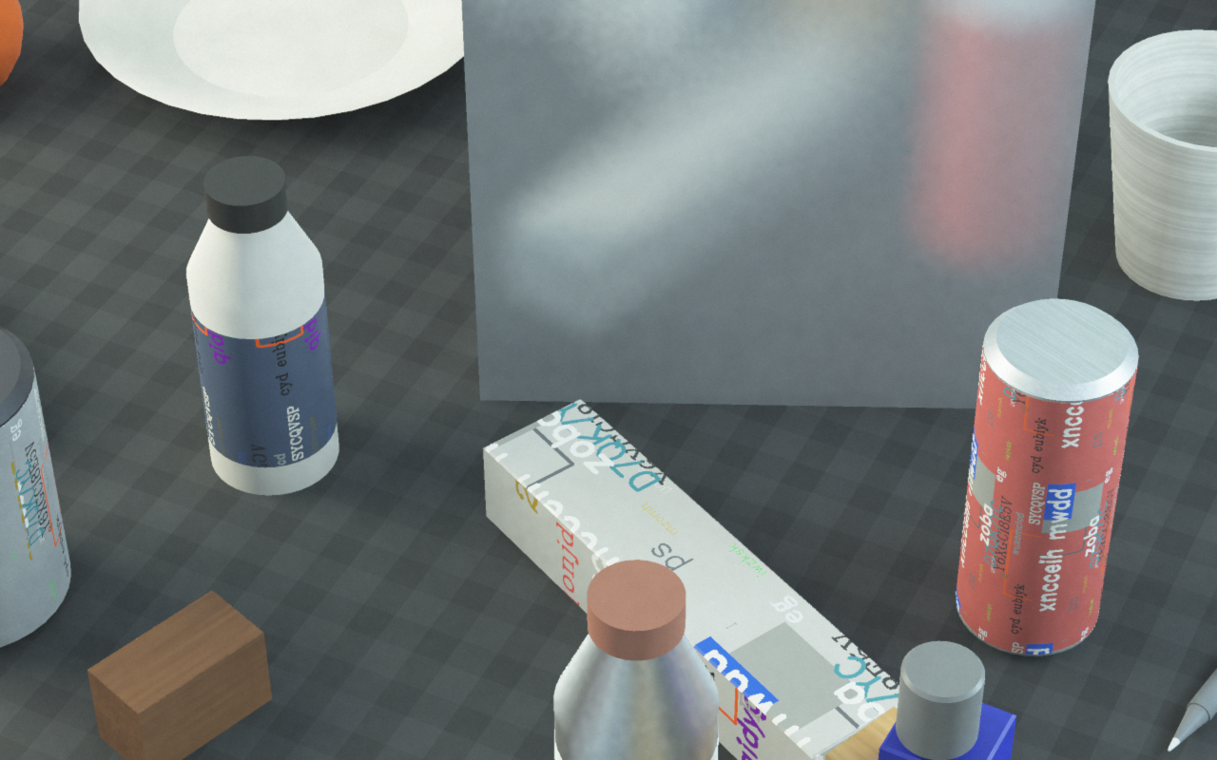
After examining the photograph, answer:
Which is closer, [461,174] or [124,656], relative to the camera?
[124,656]

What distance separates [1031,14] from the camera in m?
1.027

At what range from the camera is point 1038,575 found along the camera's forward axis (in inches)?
40.12

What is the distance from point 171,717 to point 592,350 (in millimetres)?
241

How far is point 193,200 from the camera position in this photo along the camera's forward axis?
125.9 centimetres

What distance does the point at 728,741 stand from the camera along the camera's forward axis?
101.4cm

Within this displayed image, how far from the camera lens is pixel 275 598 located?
3.531 ft

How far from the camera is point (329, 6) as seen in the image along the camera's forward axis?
136.5 centimetres

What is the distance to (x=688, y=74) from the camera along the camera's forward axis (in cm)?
104.9

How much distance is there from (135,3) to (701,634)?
1.660ft

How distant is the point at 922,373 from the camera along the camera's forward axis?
1.143m

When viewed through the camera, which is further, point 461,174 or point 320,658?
point 461,174

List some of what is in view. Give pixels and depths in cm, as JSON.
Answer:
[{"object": "block", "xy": [181, 682], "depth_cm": 99.7}, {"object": "box", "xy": [733, 599], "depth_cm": 102.2}]

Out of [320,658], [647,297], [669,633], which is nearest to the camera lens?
[669,633]

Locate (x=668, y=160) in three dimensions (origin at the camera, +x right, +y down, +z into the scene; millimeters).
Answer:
(23, -83, 1076)

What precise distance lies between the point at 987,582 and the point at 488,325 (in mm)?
231

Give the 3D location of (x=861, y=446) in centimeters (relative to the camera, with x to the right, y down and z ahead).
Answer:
(10.1, 2.6, 113.8)

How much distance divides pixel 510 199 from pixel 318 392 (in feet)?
0.345
